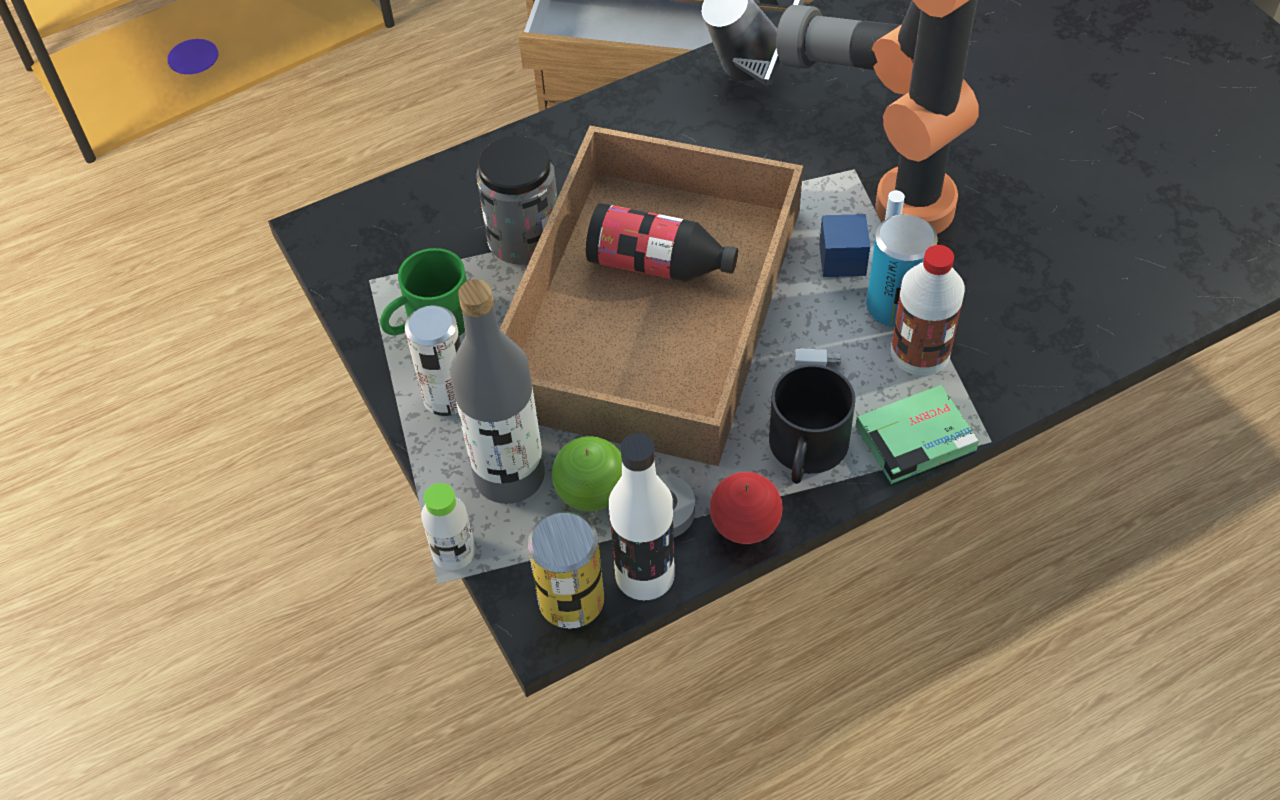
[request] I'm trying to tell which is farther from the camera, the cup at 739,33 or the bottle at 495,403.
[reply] The cup
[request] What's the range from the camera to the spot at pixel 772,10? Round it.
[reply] 2.5 metres
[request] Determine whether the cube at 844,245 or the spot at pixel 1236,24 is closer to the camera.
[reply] The cube at 844,245
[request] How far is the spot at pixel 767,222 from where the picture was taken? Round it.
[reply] 1.8 metres
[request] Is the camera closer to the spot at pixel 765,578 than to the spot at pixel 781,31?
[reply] No
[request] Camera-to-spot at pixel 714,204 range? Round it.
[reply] 1.8 metres
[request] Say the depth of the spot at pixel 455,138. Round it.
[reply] 2.9 metres
